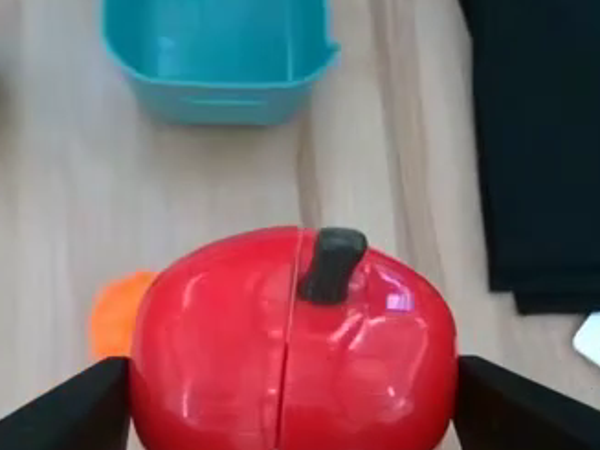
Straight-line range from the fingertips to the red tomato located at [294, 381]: 0.024 meters.
